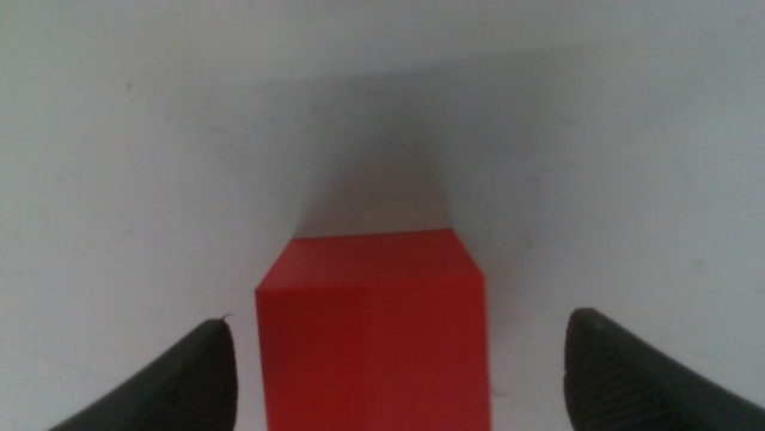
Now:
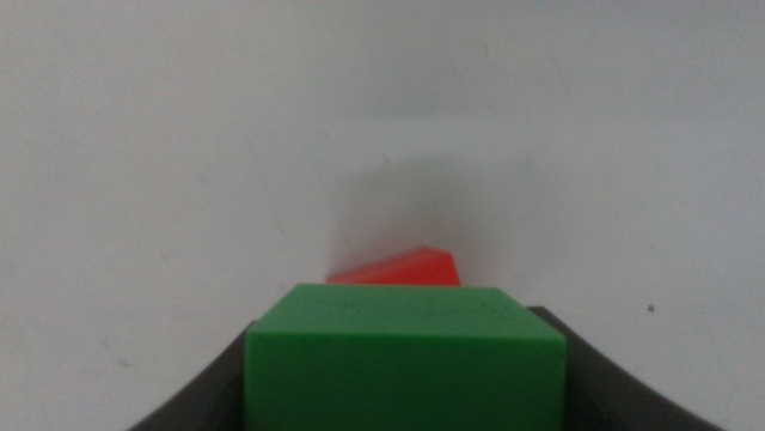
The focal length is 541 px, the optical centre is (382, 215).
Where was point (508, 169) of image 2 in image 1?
out of view
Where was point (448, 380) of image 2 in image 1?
moved
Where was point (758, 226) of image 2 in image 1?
out of view
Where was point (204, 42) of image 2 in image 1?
out of view
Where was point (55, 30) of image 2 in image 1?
out of view
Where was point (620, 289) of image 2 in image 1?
out of view
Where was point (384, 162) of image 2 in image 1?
out of view
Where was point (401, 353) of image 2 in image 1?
moved
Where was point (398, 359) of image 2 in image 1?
moved
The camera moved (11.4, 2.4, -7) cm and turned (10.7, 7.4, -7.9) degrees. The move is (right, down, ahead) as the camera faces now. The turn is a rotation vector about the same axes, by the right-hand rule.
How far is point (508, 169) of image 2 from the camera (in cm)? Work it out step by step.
Same point in image 1: out of view, so can't triangulate
Depth by eye ≈ 27.0 cm
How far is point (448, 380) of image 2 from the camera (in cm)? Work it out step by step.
Same point in image 1: it moved, so can't triangulate
Depth by eye ≈ 10.1 cm
